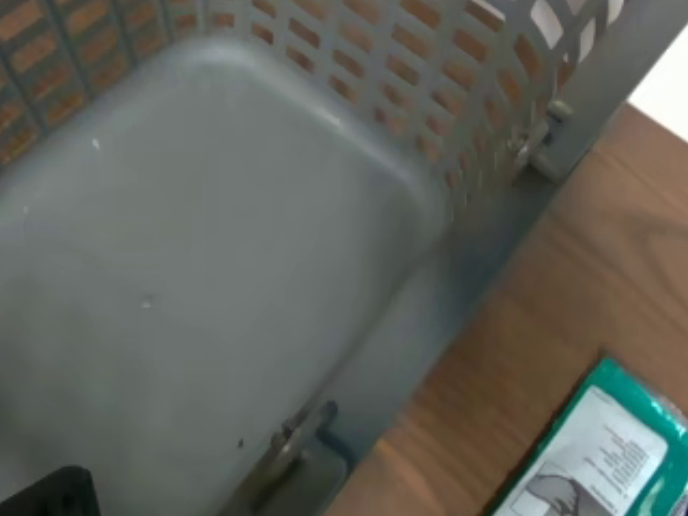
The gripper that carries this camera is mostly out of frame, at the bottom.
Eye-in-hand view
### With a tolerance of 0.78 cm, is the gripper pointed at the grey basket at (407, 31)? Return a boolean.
False

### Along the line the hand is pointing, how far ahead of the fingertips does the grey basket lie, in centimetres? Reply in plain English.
Projected onto the approach axis, the distance from the fingertips to the grey basket comes to 34.4 cm.

